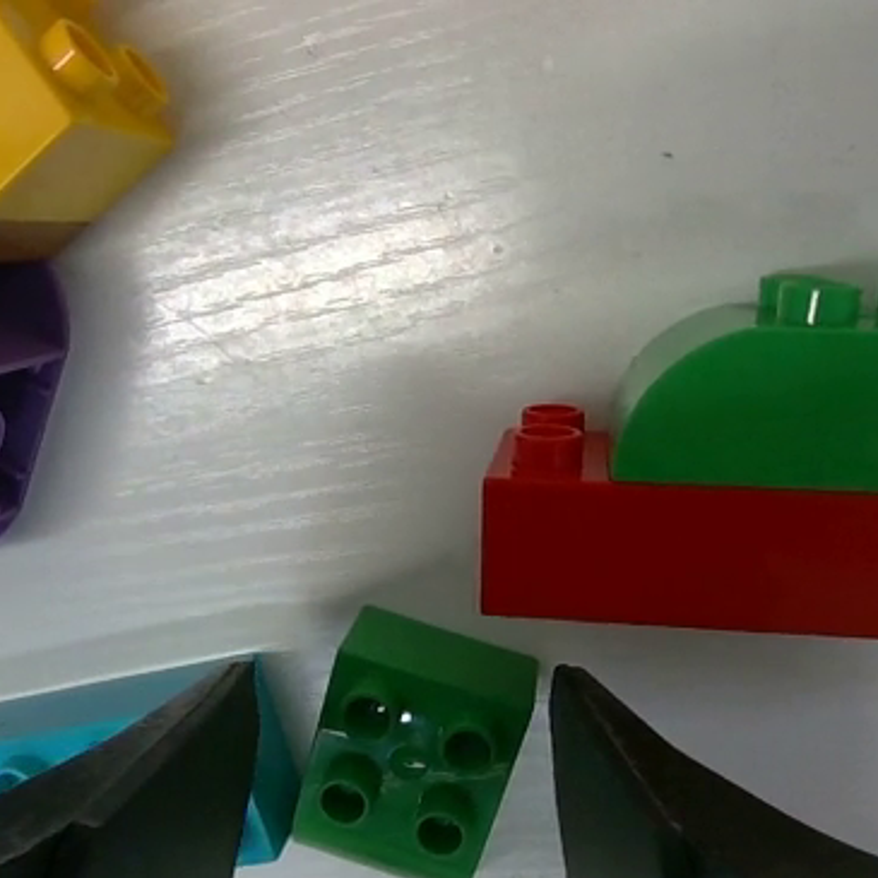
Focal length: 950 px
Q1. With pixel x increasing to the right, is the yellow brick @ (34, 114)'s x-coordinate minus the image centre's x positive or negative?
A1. negative

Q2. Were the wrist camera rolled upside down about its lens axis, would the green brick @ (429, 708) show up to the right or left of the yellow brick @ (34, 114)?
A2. left

